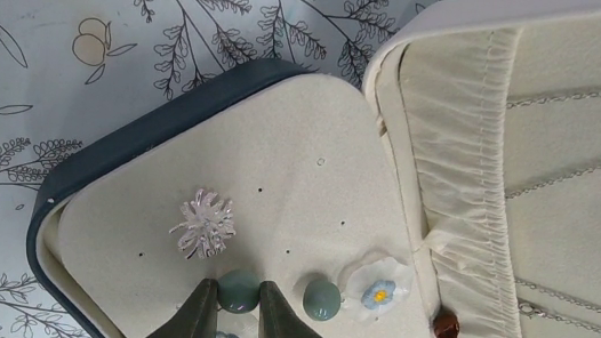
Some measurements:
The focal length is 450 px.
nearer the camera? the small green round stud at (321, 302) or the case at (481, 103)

the case

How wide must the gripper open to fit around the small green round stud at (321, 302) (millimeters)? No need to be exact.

~13 mm

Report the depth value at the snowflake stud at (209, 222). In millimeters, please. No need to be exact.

~131 mm

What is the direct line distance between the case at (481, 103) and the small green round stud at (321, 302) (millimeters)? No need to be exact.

~78 mm

